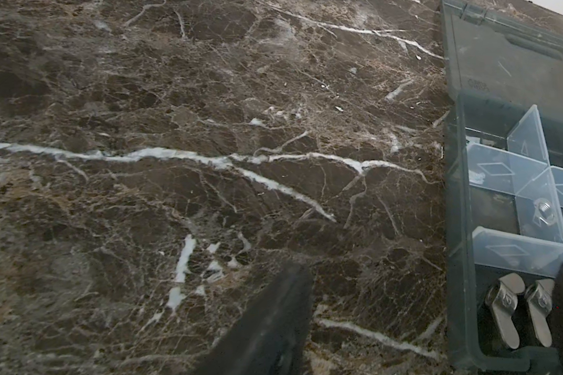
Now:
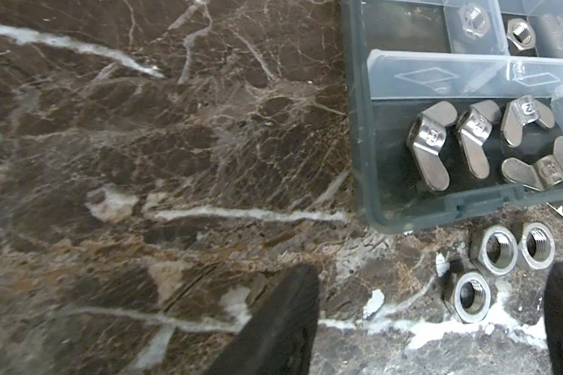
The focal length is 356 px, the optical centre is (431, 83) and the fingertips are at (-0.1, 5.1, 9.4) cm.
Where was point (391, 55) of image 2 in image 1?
[490, 232]
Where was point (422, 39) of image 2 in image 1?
[498, 218]
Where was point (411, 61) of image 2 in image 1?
[501, 238]
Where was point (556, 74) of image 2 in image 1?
out of view
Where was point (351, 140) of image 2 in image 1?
[446, 291]
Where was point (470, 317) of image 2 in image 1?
out of view
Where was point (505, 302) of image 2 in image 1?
out of view
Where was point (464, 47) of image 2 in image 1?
[534, 231]
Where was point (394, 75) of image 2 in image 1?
[485, 245]
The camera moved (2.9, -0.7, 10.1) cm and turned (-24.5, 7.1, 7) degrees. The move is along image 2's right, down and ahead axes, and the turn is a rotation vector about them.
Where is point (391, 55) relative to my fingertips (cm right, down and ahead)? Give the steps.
Match in image 1: (490, 232)
Lens distortion: small
Without the rotation = (490, 232) rotated by (24.5, -7.1, -7) degrees = (449, 66)
Disparity in x = 449 - 391 = 58 px
Pixels from centre = 449 - 431 = 18 px
Depth = (focal length * move right - pixels from centre * move ahead) / disparity = (356 * 2.9 - 18 * 10.1) / 58 = (1032.4 - 181.8) / 58 = 850.6 / 58 = 14.7 cm
Right of the camera = (x - centre x) * depth / focal length = (391 - 431) * 14.7 / 356 = -1.7 cm
Down from the camera = (y - centre y) * depth / focal length = (55 - 83) * 14.7 / 356 = -1.2 cm
From the fingertips = (right, down, depth) - fingertips = (-1.7, -1.2, 14.7) - (-0.1, 5.1, 9.4) = (-1.6, -6.3, 5.3) cm
Between the fingers? no
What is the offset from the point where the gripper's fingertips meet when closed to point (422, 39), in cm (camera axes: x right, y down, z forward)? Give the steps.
Match in image 1: (498, 218)
Lens distortion: small
Without the rotation = (498, 218) rotated by (24.5, -7.1, -7) degrees = (456, 53)
Disparity in x = 456 - 422 = 34 px
Pixels from centre = 456 - 431 = 25 px
Depth = (focal length * move right - pixels from centre * move ahead) / disparity = (356 * 2.9 - 25 * 10.1) / 34 = (1032.4 - 252.5) / 34 = 779.9 / 34 = 22.9 cm
Right of the camera = (x - centre x) * depth / focal length = (422 - 431) * 22.9 / 356 = -0.6 cm
Down from the camera = (y - centre y) * depth / focal length = (39 - 83) * 22.9 / 356 = -2.8 cm
From the fingertips = (right, down, depth) - fingertips = (-0.6, -2.8, 22.9) - (-0.1, 5.1, 9.4) = (-0.5, -7.9, 13.5) cm
Between the fingers? no
